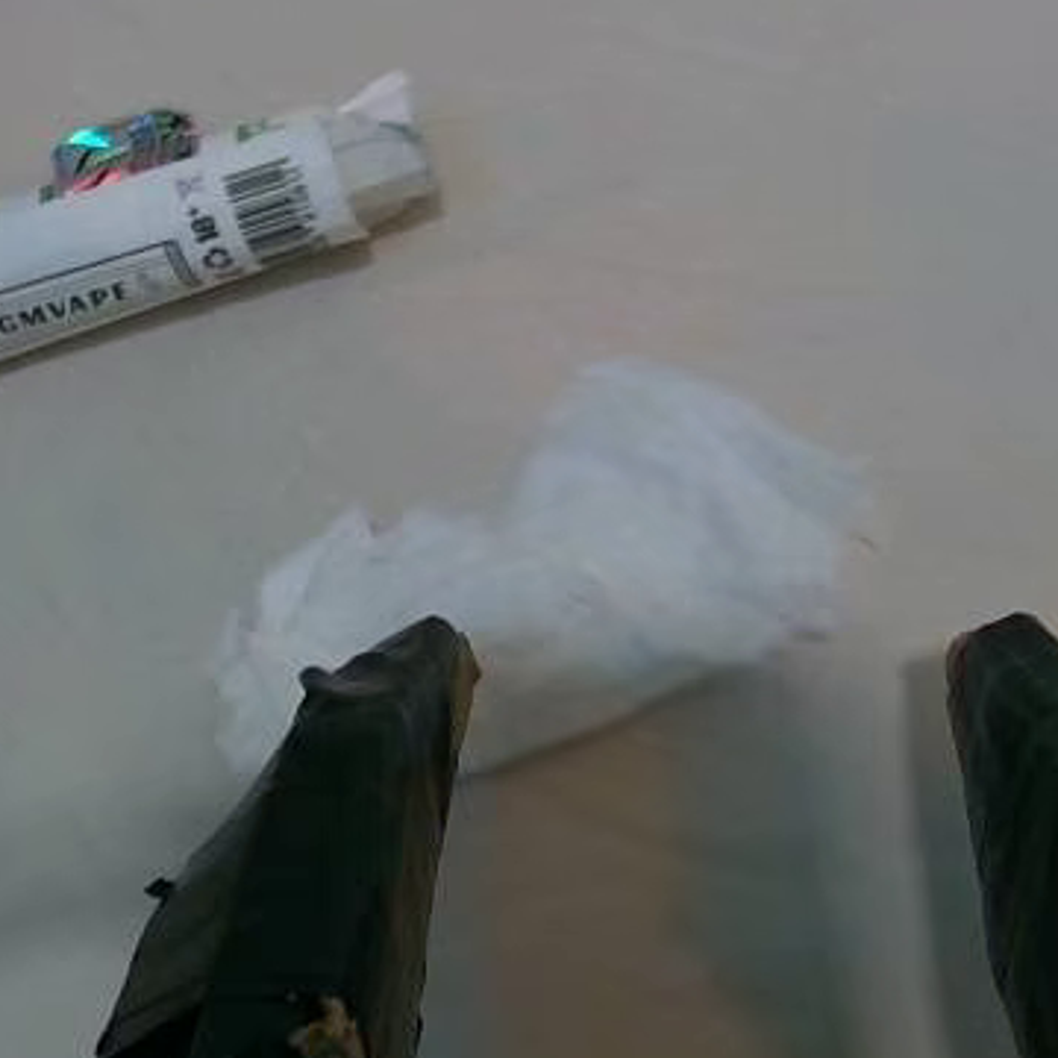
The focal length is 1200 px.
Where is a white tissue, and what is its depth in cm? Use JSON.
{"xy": [665, 539], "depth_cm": 11.6}
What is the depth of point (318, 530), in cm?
13.7
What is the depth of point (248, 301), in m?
0.16
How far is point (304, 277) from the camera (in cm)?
16.2
